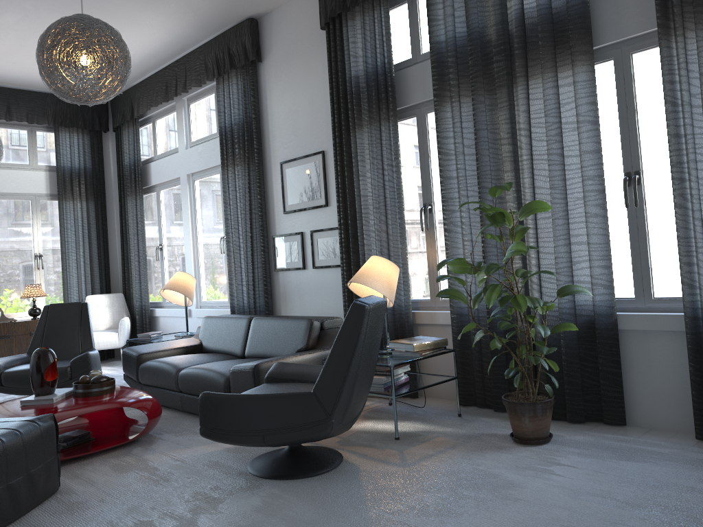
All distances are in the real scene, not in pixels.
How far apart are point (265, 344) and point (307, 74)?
2.30 meters

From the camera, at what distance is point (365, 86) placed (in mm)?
4496

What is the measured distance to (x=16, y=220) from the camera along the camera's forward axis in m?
7.13

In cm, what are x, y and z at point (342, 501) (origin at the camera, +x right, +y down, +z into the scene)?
(-4, 109, 253)

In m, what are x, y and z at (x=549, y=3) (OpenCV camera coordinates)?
(1.14, -1.35, 3.49)

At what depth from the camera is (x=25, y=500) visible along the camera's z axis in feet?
8.64

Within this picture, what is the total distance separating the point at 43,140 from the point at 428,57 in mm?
5303

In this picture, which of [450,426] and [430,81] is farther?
[430,81]

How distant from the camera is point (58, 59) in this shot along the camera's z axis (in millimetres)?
3316

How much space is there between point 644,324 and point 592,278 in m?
0.35

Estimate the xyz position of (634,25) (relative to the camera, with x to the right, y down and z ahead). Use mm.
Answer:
(1506, -1139, 3235)

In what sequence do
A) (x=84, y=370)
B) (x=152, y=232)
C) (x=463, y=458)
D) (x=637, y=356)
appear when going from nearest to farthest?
(x=463, y=458)
(x=637, y=356)
(x=84, y=370)
(x=152, y=232)

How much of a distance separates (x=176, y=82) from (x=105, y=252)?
2.53 metres

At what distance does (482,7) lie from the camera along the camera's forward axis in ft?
12.5

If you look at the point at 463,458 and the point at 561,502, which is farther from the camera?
the point at 463,458

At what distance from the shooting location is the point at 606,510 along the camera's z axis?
2249mm

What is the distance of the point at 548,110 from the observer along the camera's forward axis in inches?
137

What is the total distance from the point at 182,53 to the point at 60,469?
465 centimetres

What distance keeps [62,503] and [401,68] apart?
343cm

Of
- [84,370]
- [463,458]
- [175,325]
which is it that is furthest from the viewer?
[175,325]

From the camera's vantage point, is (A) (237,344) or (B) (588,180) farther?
(A) (237,344)

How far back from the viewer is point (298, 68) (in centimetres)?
526

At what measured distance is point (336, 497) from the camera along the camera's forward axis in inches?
101
